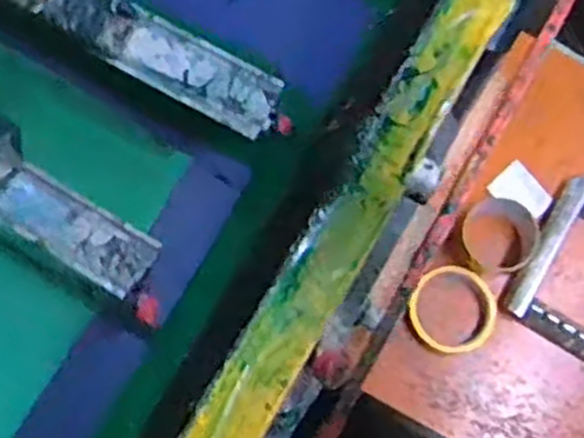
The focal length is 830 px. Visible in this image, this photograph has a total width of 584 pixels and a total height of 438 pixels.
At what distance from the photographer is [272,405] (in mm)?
489

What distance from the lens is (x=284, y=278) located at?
0.509 meters

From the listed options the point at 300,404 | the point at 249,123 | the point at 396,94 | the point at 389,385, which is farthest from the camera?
the point at 389,385

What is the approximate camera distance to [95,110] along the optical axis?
0.587m

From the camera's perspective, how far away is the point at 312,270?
0.509 m

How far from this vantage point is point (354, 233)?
51.7 centimetres

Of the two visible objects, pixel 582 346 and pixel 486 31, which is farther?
pixel 582 346

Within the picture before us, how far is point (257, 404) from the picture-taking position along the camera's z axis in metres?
0.484

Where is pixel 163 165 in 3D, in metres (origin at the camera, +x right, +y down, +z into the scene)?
(-0.089, -0.037, 0.570)

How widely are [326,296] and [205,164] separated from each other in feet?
0.458

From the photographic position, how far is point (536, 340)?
893 mm

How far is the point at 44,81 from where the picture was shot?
582 mm

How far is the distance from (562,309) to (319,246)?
0.487 meters

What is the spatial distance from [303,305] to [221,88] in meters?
0.139

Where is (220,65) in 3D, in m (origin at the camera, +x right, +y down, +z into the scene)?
(-0.041, -0.088, 0.475)

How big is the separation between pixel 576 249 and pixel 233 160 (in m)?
0.488

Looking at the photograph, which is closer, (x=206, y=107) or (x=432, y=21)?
(x=206, y=107)

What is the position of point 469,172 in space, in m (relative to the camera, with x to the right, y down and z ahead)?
(0.129, -0.034, 0.602)

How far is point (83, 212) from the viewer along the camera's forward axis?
436mm

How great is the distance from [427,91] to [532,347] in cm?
45.1

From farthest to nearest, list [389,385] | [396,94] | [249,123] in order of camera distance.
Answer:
[389,385] → [396,94] → [249,123]

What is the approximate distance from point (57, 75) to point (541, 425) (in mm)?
614
